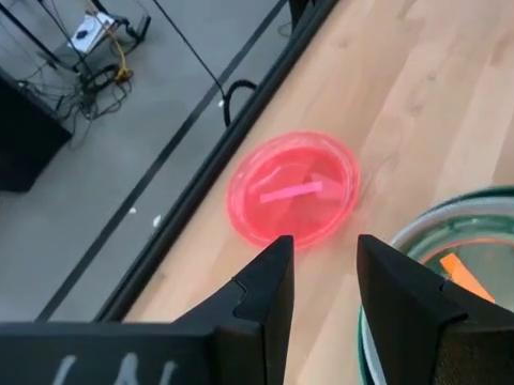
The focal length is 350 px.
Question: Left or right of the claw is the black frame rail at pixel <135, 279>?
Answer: left

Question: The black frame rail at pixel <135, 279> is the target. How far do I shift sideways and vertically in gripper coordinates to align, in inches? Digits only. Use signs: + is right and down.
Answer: (-7.5, 6.7)

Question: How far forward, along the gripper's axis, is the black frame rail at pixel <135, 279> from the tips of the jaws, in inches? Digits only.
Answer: 9.6

